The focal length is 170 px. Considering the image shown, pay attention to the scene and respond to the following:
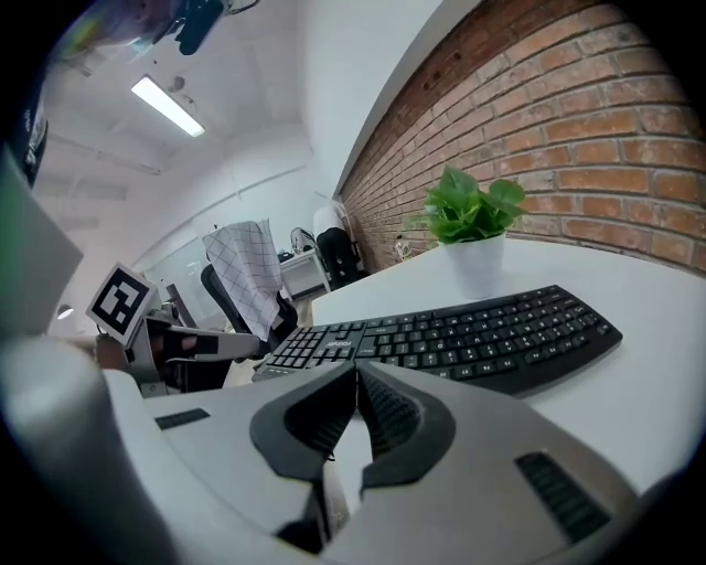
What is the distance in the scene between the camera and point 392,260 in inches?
61.79

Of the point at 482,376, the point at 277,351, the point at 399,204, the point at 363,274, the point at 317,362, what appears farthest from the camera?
the point at 363,274

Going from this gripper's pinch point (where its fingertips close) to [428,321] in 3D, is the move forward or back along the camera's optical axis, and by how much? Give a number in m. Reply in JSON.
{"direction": "forward", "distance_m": 0.096}

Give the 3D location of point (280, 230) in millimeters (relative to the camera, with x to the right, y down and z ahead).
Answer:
(-1321, -880, 2632)

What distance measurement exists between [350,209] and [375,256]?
87.2 centimetres

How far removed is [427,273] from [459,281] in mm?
153

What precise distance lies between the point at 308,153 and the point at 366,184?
1844 millimetres

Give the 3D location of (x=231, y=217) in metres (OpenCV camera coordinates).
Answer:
(-2.147, -1.075, 2.314)

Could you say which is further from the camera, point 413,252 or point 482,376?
point 413,252

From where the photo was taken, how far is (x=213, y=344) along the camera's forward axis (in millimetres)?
120

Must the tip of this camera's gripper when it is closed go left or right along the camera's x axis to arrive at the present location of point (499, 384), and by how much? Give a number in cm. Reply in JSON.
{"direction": "right", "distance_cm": 11.7}

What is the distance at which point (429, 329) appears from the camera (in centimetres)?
18.8

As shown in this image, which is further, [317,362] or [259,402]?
[317,362]

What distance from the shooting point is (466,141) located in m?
0.404

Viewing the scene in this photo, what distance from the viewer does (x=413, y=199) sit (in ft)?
2.833

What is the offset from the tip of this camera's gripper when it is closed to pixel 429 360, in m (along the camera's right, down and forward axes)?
(0.076, 0.023, 0.036)

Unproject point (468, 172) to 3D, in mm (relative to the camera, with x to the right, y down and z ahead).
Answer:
(394, -388, 465)

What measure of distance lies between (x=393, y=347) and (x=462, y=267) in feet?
0.479

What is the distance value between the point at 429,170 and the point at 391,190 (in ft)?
1.453

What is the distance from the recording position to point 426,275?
14.50 inches

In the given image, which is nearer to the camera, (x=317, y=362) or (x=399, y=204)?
(x=317, y=362)

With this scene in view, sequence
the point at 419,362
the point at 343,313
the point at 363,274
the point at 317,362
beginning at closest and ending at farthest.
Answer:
the point at 419,362
the point at 317,362
the point at 343,313
the point at 363,274

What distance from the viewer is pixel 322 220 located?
1.889 meters

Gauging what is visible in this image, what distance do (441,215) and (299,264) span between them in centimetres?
271.8

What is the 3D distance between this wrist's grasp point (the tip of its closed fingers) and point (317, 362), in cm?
10.6

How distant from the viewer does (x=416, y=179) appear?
0.757 meters

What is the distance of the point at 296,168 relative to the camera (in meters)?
2.385
